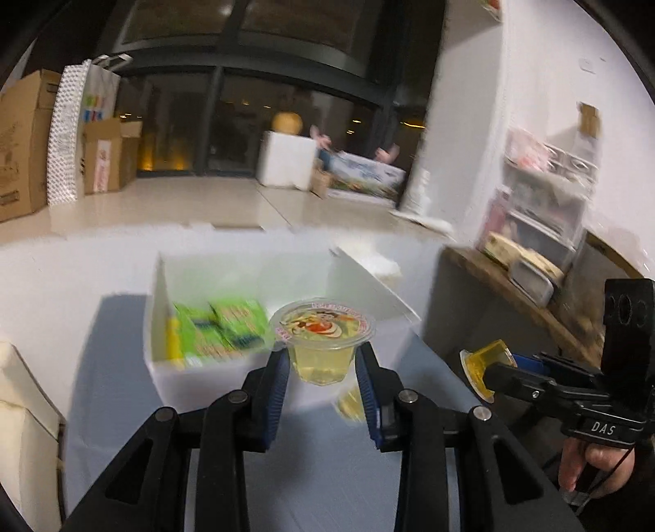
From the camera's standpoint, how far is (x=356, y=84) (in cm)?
78.6

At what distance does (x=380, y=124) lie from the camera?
928 millimetres

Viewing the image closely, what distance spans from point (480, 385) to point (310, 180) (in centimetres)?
78.7

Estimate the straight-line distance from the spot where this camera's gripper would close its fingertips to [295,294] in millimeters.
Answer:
308

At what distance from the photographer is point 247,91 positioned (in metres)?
0.689

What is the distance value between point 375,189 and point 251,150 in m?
0.486

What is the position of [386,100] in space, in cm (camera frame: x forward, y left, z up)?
(86.2, -27.9, 80.2)

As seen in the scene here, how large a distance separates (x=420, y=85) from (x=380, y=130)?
0.953 feet

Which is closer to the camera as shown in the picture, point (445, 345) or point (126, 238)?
point (126, 238)

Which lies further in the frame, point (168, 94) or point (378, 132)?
point (378, 132)

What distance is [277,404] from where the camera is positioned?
0.285 feet

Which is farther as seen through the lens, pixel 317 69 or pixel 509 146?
pixel 317 69

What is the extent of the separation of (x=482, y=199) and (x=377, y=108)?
2.037 feet

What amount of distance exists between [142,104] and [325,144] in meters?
0.723

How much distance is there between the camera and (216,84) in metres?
0.608

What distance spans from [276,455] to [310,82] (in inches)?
42.02

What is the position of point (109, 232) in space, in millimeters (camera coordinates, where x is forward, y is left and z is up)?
(299, 354, 84)

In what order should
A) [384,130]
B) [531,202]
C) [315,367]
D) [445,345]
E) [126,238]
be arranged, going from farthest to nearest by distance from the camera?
[445,345]
[384,130]
[531,202]
[126,238]
[315,367]

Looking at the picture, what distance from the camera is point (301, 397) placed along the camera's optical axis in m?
0.251

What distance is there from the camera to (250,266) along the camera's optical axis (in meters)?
0.369

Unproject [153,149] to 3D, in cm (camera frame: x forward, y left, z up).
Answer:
(65.4, 60.7, 48.0)

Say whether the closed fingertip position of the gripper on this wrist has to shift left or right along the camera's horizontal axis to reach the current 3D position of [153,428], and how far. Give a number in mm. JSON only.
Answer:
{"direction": "left", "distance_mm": 54}

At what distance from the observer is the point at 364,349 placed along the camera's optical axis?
0.111 m

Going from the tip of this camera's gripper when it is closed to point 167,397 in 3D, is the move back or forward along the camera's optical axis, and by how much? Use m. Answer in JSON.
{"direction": "forward", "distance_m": 0.032}

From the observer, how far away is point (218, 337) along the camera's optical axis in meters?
0.301

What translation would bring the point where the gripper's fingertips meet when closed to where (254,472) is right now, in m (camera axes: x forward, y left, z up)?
(0.061, 0.068, -0.154)

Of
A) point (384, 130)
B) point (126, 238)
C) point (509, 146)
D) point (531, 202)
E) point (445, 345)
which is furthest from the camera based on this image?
point (445, 345)
